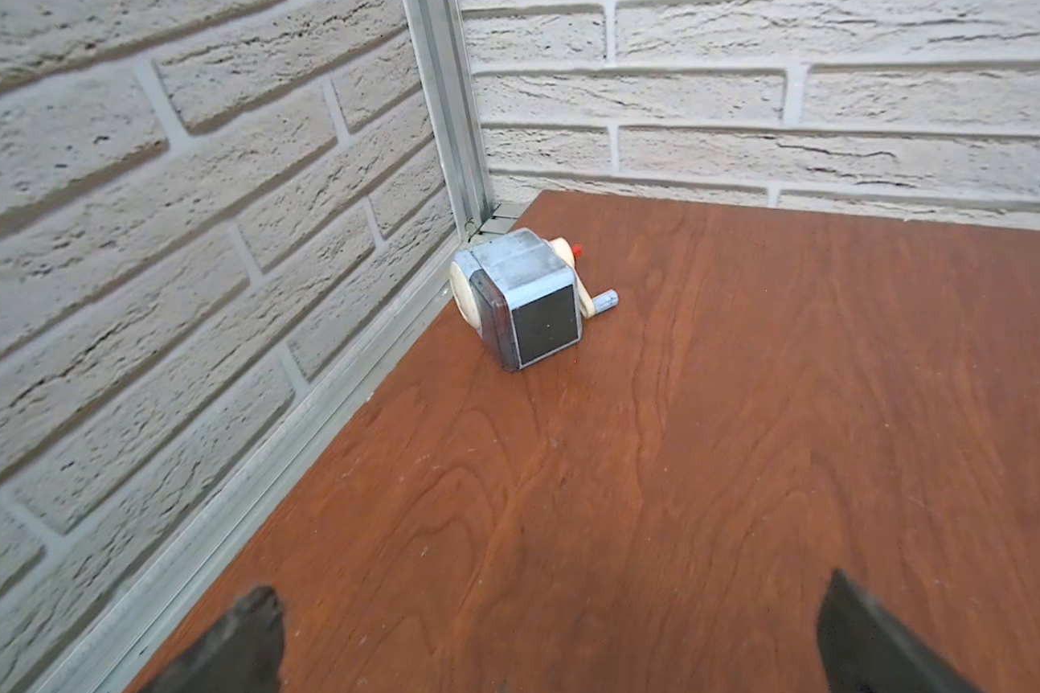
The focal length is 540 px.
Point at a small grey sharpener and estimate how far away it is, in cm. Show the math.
Pixel: (516, 287)
Edges: (491, 239), (568, 345)
Apparent size = √((568 − 491)² + (345 − 239)²) = 131 px
True size ≈ 8.4 cm
Distance = focal length × true size ÷ apparent size = 540 × 8.4 ÷ 131 = 34.6 cm
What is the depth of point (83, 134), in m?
0.263
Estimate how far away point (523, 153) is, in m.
0.550
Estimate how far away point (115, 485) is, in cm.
29.9
